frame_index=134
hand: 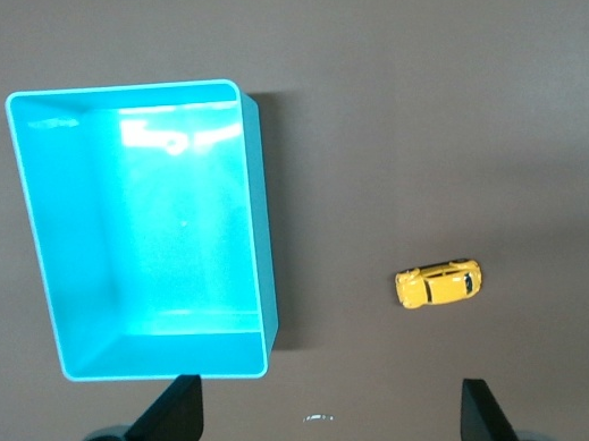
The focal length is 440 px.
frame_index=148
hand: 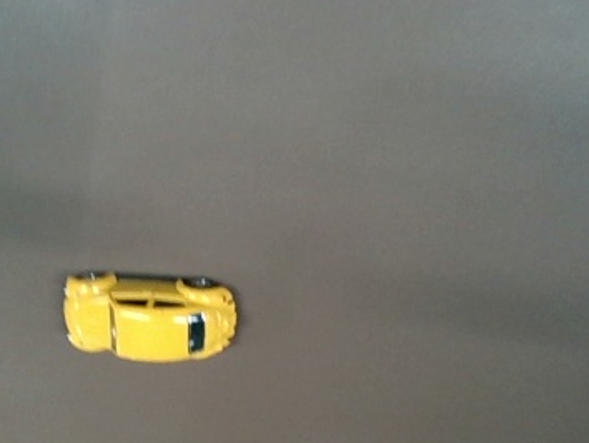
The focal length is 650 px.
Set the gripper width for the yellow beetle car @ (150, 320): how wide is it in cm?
5.2

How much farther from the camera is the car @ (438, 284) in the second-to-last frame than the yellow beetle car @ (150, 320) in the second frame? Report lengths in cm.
15.5

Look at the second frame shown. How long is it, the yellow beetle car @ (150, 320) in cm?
10.7

